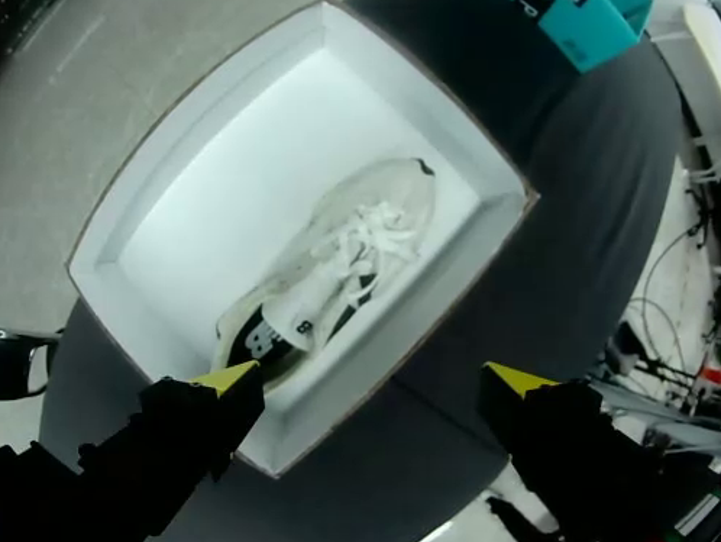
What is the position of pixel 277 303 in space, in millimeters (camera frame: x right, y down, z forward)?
(-63, 25, 227)

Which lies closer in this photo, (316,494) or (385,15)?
(385,15)

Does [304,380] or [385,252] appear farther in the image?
[304,380]

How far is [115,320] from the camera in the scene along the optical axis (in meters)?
0.223

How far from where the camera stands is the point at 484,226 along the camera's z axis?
0.301 m

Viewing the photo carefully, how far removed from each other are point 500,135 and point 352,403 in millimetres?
364

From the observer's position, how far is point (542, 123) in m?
0.355

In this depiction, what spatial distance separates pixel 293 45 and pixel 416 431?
0.492 meters

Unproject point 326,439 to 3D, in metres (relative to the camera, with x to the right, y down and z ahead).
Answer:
(-0.046, 0.219, 0.352)

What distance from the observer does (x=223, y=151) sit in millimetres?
301

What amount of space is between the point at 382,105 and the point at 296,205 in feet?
0.514

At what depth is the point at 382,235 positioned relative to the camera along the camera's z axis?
24.2 cm

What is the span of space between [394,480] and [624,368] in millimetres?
1273

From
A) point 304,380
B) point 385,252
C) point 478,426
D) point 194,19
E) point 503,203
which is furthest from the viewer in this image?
point 194,19

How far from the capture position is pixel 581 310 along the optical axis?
0.395 meters

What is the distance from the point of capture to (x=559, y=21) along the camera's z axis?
281 millimetres

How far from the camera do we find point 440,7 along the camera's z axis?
0.316 m

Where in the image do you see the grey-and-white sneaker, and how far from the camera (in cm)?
(338, 260), 23.8 cm
